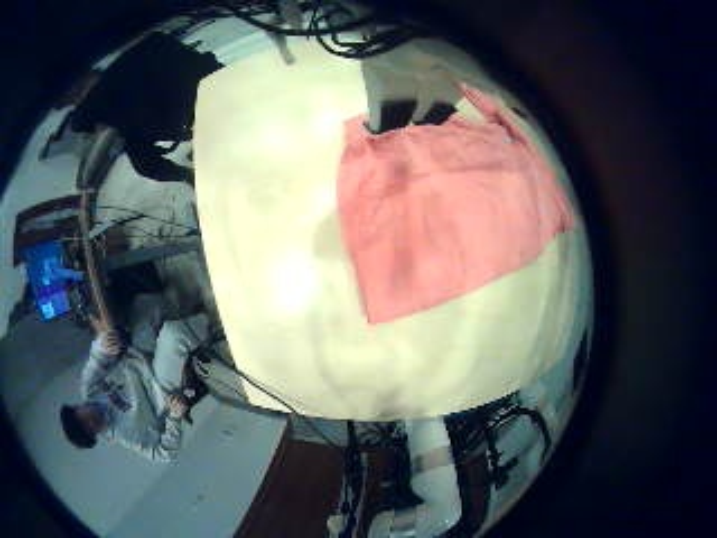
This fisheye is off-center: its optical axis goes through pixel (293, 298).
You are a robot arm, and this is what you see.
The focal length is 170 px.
How much more depth does the spot at column 218, row 321 have than the spot at column 386, row 169 in cm?
=> 109.5
Pick the farther one: the spot at column 343, row 312 or the spot at column 238, row 422.
=> spot at column 238, row 422
How far from the spot at column 245, row 218 is the spot at column 343, row 312 in cm?
=> 19.1
What depth would a depth sensor at the camera report for the spot at column 245, row 218 in cm?
=> 21.9
What is the distance between the camera and the spot at column 433, row 348 in cm?
=> 19.8
What distance is there between the spot at column 238, row 422 and the spot at column 433, row 348 in cm?
=> 188.6
